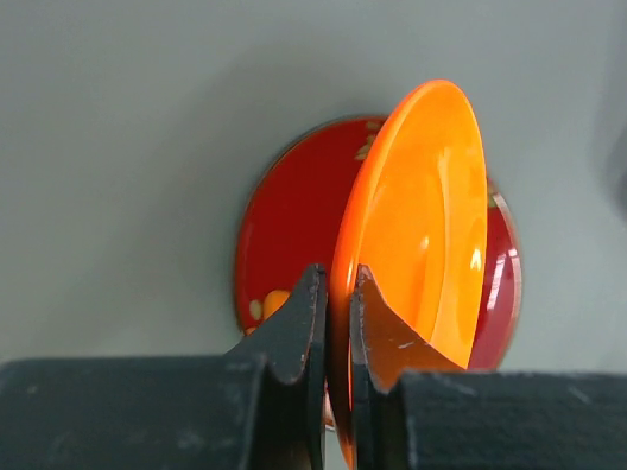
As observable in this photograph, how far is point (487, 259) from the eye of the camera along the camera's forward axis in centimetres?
23.8

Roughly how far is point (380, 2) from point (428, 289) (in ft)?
0.557

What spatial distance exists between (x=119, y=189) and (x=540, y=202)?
0.242 metres

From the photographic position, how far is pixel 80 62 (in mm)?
212

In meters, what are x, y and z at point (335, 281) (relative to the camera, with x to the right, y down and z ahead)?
(0.005, 0.011, 0.114)

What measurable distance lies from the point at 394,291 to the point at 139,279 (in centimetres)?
11.4

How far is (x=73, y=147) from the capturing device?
0.208 m

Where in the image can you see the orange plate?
[419, 228]

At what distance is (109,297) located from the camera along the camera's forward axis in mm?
208

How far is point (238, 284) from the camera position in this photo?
0.218 m

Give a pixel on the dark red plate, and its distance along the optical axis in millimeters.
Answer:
[289, 222], 218 millimeters

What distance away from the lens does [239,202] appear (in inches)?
8.96

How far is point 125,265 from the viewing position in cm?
21.1

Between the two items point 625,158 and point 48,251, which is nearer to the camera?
point 48,251

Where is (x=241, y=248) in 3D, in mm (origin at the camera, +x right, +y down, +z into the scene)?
(-33, 6, 218)

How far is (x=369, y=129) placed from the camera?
0.756ft

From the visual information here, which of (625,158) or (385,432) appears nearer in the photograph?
(385,432)

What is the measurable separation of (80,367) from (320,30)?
24.6cm
